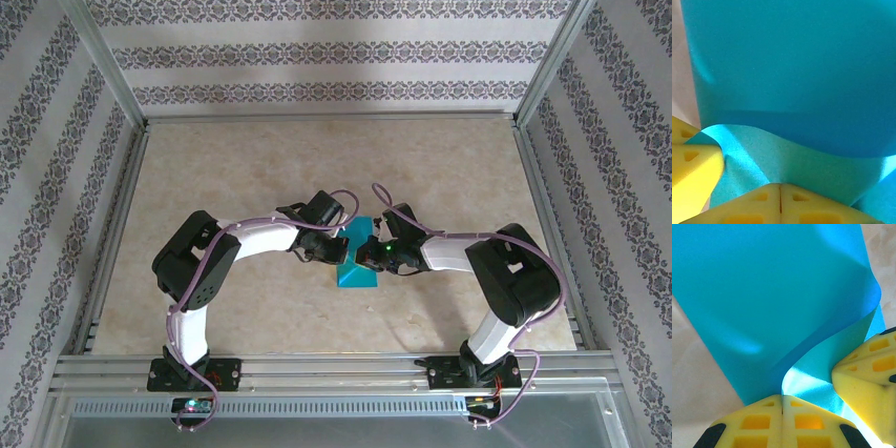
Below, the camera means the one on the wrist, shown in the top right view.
The camera is separated from the spot at column 804, row 30 by 7.1 centimetres.
Along the camera's viewing axis, the paper @ column 832, row 33 is 6.6 centimetres out.
Taking depth into account, the spot at column 841, row 158 and the paper @ column 832, row 33 are 3.3 centimetres apart.
The z-distance from the camera to the spot at column 763, row 75 is 8.6 centimetres.
In the real scene, the spot at column 763, row 75 and the spot at column 824, row 106 are separated by 2.4 centimetres, point to point.
Measured from the camera, the spot at column 860, row 83 is 6.5 centimetres away.
